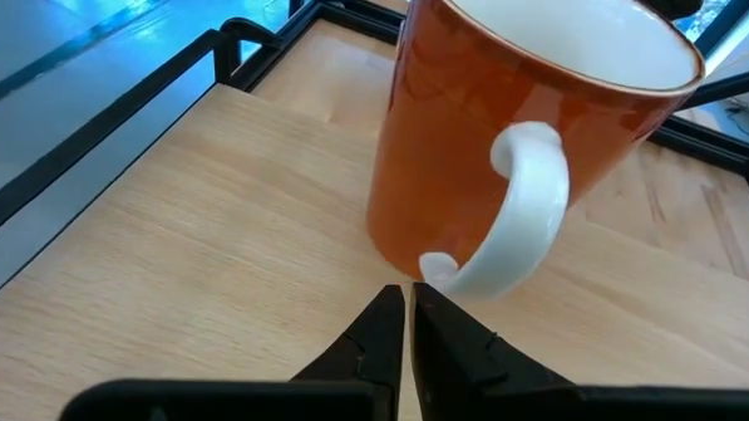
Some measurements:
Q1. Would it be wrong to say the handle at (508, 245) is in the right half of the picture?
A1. no

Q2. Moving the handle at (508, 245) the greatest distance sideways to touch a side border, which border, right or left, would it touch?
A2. left

